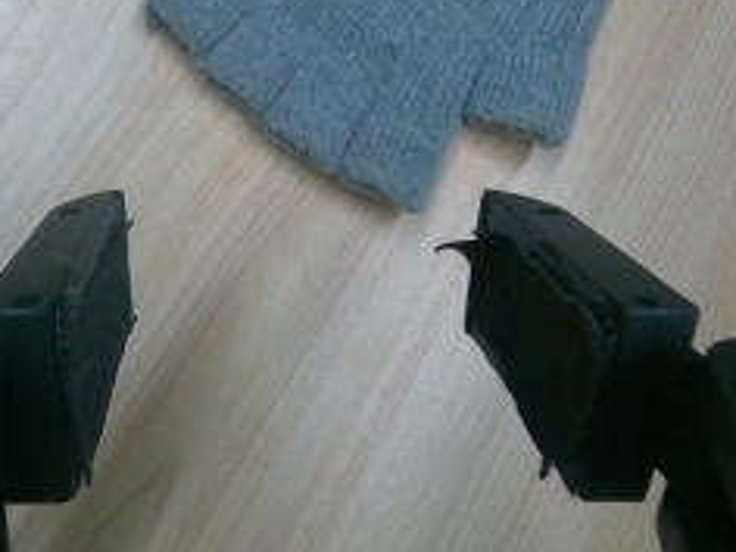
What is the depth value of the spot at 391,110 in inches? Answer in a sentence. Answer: I'd estimate 7.3 in.
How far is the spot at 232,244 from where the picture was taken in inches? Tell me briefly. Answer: Approximately 6.8 in.
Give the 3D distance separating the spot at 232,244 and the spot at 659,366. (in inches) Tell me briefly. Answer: Somewhere around 4.5 in.
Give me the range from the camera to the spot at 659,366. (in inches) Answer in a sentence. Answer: The camera is 3.2 in from the spot at 659,366.
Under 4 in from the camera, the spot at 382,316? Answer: No.
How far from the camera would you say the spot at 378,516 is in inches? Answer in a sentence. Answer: It's about 6.9 in away.
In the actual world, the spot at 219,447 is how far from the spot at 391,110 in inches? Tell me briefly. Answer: Roughly 3.9 in in a straight line.
